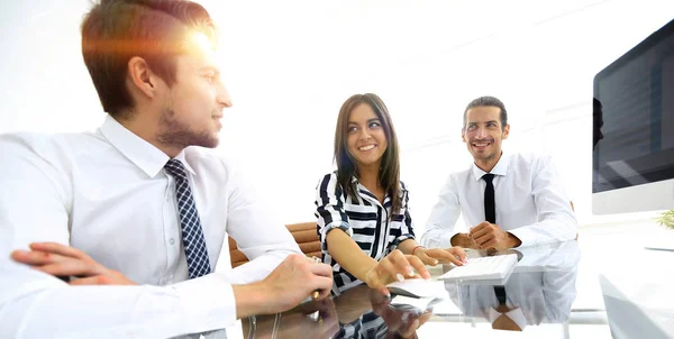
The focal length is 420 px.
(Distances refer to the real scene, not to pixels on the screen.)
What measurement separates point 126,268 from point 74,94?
3.21 meters

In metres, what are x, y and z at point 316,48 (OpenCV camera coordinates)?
(-0.28, -1.60, 5.59)

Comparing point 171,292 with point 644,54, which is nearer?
point 171,292

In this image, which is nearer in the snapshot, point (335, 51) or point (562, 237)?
point (562, 237)

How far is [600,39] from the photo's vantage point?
16.1 ft

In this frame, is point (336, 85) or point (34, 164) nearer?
point (34, 164)

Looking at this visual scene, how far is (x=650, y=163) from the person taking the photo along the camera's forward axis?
1322 mm

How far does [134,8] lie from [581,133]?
17.5ft

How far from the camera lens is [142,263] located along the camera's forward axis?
106 centimetres

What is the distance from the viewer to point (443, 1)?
15.8 ft

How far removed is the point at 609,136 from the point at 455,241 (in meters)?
0.87

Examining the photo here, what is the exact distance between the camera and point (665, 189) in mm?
1230

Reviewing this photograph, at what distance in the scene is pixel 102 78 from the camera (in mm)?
1095

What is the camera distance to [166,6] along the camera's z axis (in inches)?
45.0

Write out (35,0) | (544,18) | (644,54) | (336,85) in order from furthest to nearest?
(336,85) → (544,18) → (35,0) → (644,54)

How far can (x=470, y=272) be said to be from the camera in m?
1.18

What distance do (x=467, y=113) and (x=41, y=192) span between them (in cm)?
241

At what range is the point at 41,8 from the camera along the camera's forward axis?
3504mm

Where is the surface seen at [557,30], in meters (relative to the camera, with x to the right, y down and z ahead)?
(2.64, -1.66, 5.05)

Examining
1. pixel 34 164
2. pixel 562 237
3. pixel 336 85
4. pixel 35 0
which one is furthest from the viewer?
pixel 336 85

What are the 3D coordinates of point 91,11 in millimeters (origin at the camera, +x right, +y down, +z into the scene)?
(-640, -411, 1099)

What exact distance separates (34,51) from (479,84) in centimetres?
470

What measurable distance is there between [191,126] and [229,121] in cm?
431
